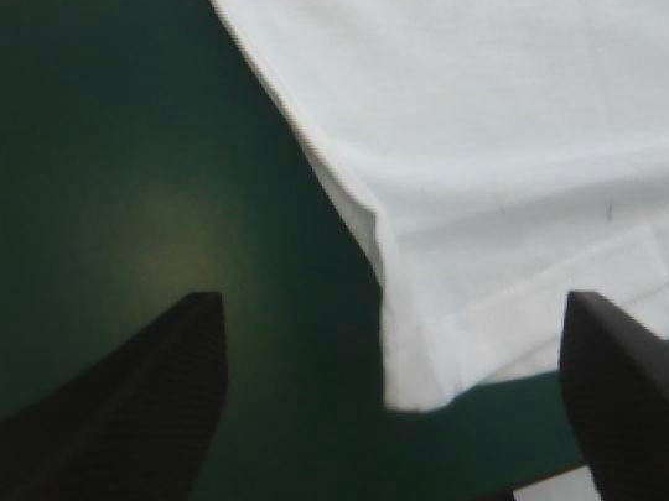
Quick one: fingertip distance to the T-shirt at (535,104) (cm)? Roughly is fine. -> Distance from the claw tips to the T-shirt at (535,104) is estimated at 12 cm.
